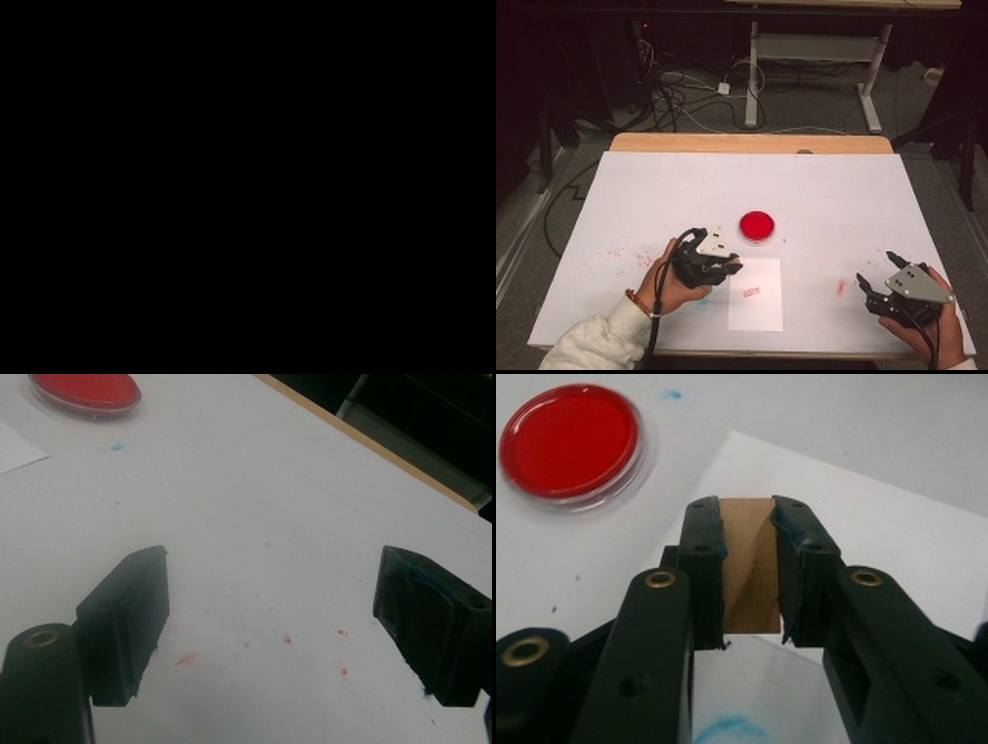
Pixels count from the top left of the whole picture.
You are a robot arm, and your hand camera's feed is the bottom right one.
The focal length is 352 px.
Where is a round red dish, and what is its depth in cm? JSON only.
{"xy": [572, 442], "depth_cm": 19.2}
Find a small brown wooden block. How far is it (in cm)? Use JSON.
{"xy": [749, 563], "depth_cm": 10.3}
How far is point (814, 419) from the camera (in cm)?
20.5
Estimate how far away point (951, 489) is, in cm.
18.3
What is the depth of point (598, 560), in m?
0.178
